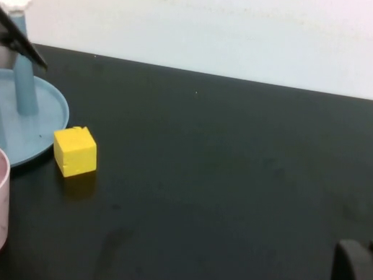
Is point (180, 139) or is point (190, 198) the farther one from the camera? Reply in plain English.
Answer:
It's point (180, 139).
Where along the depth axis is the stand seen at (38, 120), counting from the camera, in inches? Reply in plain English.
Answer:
I'd estimate 14.9 inches.
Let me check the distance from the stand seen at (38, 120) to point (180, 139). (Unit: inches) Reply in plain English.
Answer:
Estimated: 4.9 inches.
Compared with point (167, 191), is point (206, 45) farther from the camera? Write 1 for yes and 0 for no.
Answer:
1
